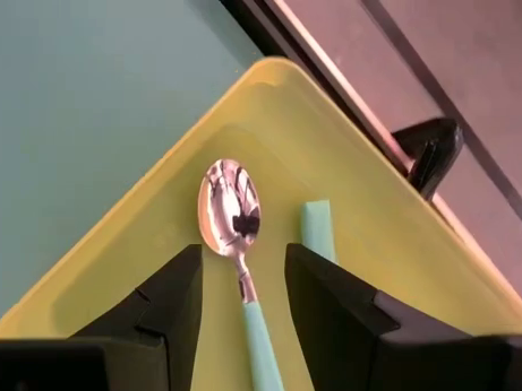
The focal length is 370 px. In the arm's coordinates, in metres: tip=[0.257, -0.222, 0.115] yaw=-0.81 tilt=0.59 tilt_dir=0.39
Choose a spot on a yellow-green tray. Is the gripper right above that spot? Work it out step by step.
Yellow-green tray: pixel (140, 236)
Where the gripper would land: (191, 269)
Gap right in the picture ≈ -0.029 m
Gap up in the picture ≈ 0.018 m
Picture right, in the arm's axes = (cos(yaw), sin(yaw)) = (cos(-0.81), sin(-0.81)) = (0.689, -0.724)
Picture up, in the arm's axes = (-sin(yaw), cos(yaw)) = (0.724, 0.689)
Move = gap right × picture right + gap up × picture up = -0.029 × (0.689, -0.724) + 0.018 × (0.724, 0.689) = (-0.007, 0.033) m
New position = tip + move = (0.257, -0.222) + (-0.007, 0.033) = (0.250, -0.189) m
Distance to move = √((-0.007)² + 0.033²) = 0.034 m
Lined up (within 0.02 m)? 0.034 ≥ 0.02, so no
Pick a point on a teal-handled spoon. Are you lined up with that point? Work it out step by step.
Teal-handled spoon: pixel (237, 244)
Where the gripper would land: (191, 269)
Gap right in the picture ≈ 0.020 m
Gap up in the picture ≈ 0.013 m
Picture right, in the arm's axes = (cos(yaw), sin(yaw)) = (cos(-0.81), sin(-0.81)) = (0.689, -0.724)
Picture up, in the arm's axes = (-sin(yaw), cos(yaw)) = (0.724, 0.689)
Move = gap right × picture right + gap up × picture up = 0.020 × (0.689, -0.724) + 0.013 × (0.724, 0.689) = (0.023, -0.006) m
New position = tip + move = (0.257, -0.222) + (0.023, -0.006) = (0.280, -0.228) m
Distance to move = √(0.023² + (-0.006)²) = 0.024 m
Lined up (within 0.02 m)? 0.024 ≥ 0.02, so no
